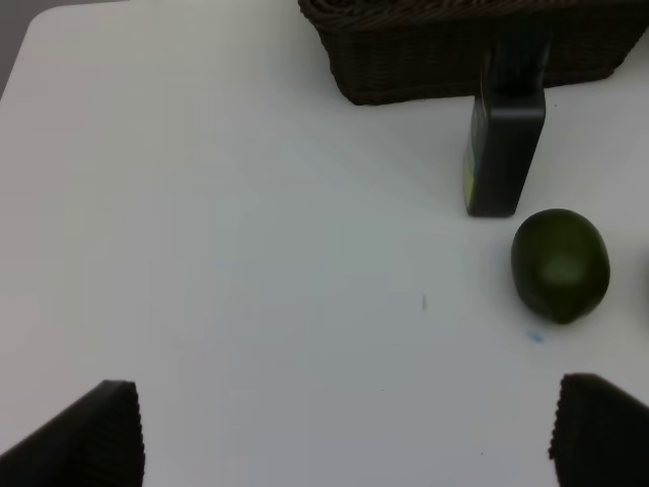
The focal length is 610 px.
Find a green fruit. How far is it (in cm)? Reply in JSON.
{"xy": [560, 256], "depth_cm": 37.0}
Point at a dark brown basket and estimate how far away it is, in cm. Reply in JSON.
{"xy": [395, 51], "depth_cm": 46.1}
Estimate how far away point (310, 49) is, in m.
0.562
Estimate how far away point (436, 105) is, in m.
0.515
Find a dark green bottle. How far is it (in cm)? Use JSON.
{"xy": [508, 119], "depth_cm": 36.8}
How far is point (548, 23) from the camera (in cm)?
44.4
